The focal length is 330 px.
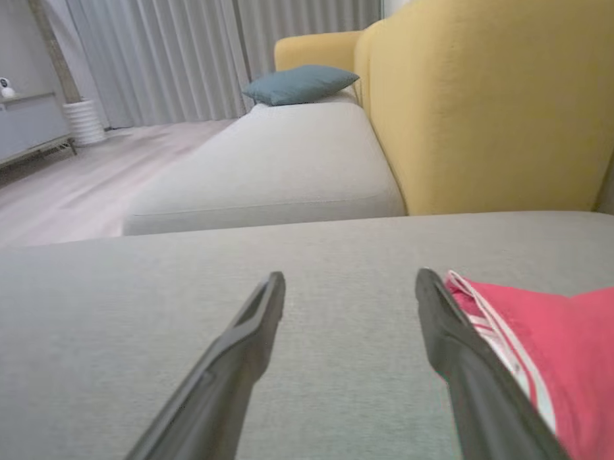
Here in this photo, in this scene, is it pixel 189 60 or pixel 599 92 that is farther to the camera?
pixel 189 60

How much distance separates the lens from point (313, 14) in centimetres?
325.7

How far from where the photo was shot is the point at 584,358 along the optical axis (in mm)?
158

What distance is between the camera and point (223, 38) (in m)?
3.424

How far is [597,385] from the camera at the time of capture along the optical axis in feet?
0.472

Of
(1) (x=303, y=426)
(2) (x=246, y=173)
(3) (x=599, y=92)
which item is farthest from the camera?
(2) (x=246, y=173)

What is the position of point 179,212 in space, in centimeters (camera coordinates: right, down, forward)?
(-23.5, -3.2, 63.9)

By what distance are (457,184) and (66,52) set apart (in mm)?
4096

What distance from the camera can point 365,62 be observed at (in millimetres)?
1535

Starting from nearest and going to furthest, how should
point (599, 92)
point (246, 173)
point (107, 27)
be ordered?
point (599, 92), point (246, 173), point (107, 27)

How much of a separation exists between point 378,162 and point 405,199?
13.0 cm

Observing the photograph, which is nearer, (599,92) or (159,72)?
(599,92)

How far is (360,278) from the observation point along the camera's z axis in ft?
0.967

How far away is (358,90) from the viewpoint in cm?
182.1

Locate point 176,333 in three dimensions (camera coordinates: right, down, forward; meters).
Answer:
(-0.103, 0.083, 0.265)

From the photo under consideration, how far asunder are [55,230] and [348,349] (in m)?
1.708

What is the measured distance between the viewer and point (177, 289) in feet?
1.056

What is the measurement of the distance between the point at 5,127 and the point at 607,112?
3.117 metres

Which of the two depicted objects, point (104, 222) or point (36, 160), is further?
point (36, 160)

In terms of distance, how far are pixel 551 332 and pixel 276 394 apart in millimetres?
178

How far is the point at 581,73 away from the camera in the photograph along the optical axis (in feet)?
1.328

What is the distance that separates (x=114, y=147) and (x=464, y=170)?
3200mm

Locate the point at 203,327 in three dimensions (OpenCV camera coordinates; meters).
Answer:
(-0.083, 0.079, 0.267)
